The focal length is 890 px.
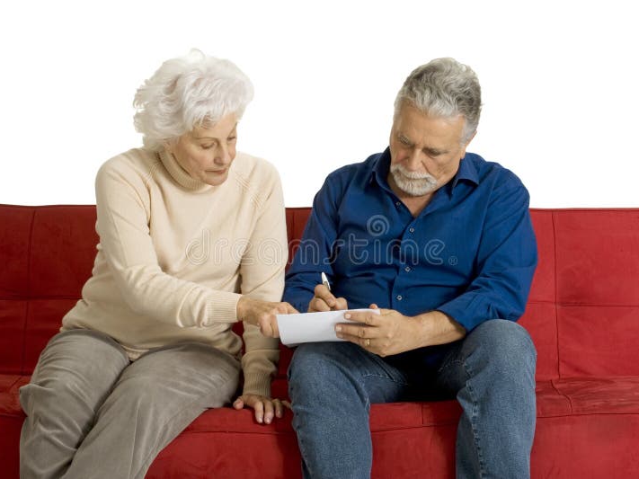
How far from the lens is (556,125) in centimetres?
369

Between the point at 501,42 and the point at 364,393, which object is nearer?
the point at 364,393

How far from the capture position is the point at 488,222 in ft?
8.83

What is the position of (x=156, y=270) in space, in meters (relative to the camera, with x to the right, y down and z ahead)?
(-0.47, 0.09, 2.56)

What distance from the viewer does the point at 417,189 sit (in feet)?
8.79

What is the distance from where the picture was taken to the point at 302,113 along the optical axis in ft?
12.3

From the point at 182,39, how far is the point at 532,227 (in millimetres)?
1723

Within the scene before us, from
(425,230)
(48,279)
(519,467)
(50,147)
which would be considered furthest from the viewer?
(50,147)

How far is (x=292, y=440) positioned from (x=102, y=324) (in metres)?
0.71

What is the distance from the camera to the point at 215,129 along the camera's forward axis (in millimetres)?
2567

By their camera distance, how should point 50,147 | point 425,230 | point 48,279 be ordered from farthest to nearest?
point 50,147
point 48,279
point 425,230

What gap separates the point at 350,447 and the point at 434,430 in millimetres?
262

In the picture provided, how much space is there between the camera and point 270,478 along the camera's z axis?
95.6 inches

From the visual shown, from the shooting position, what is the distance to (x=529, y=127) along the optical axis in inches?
145

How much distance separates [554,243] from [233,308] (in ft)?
4.01

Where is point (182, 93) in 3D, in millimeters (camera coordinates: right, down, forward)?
(-391, -419, 2556)

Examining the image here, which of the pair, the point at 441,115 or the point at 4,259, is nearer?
the point at 441,115

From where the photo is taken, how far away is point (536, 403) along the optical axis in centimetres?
253

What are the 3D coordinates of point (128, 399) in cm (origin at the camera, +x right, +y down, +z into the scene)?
(-50, 42, 233)

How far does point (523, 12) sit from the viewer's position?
3629 mm

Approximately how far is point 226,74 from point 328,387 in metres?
0.95

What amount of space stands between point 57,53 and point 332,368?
2.08 meters

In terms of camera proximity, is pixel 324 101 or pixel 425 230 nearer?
pixel 425 230
